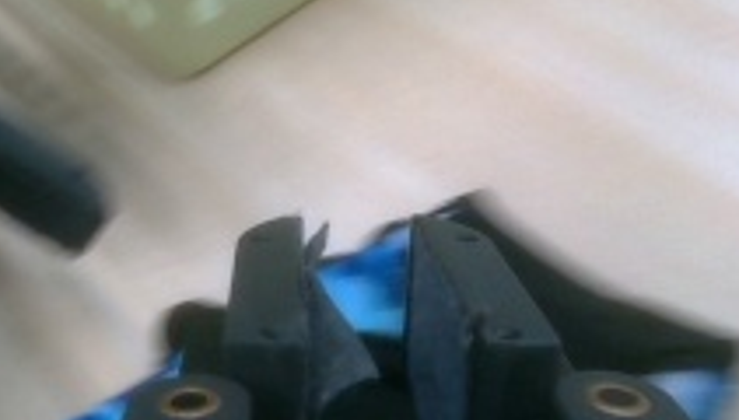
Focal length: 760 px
> Please compute the straight-line distance between the surface at 285,204 and the surface at 176,99. (Unit: centimetres) No need to be exact.
About 6 cm.
> Depth-wise, the surface at 373,141 or the surface at 481,351: which comes first?
Looks like the surface at 481,351.
> How far are the surface at 373,141 and the surface at 274,411 from each other (centimetres)? No need to be exact.
14 cm
> Quick check: how far is the surface at 481,351 from the surface at 646,197 (centimetres)? No need to be exact.
roughly 13 cm
